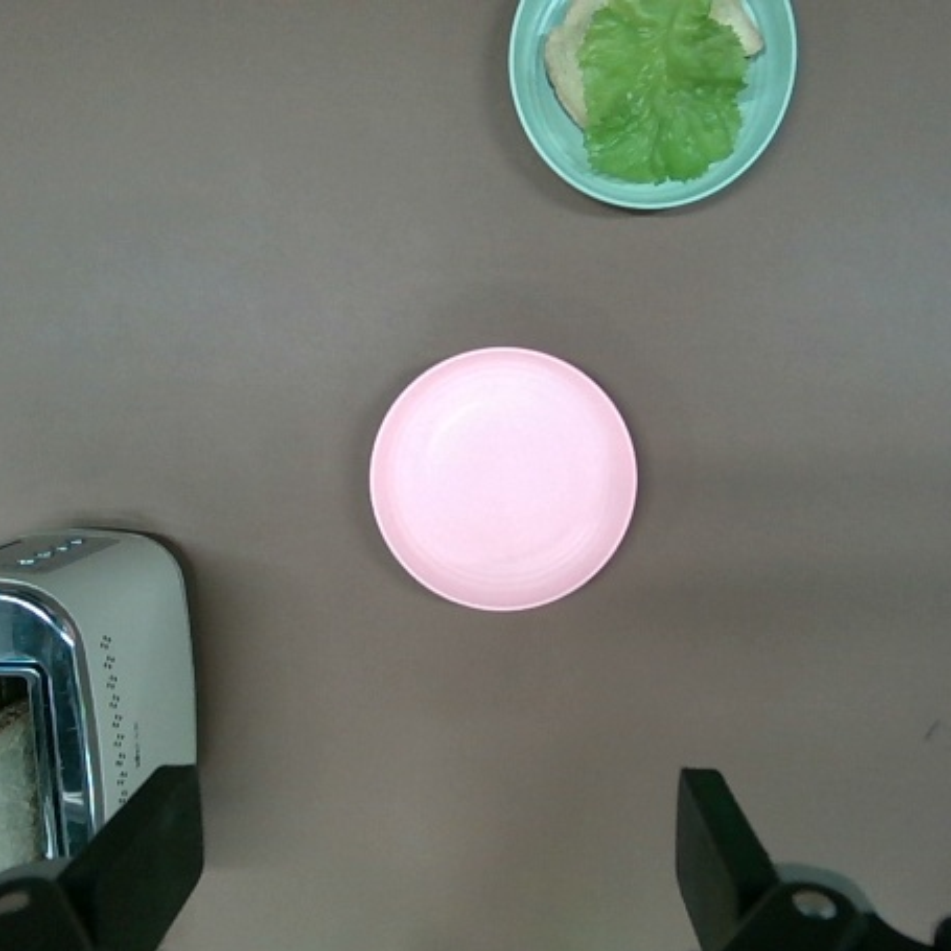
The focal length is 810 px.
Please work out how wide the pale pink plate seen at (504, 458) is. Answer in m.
0.198 meters.
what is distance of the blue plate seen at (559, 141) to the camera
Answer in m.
0.576 meters.
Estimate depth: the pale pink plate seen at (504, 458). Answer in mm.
622 millimeters.
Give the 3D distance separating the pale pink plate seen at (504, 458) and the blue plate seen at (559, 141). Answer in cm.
23.2 centimeters.
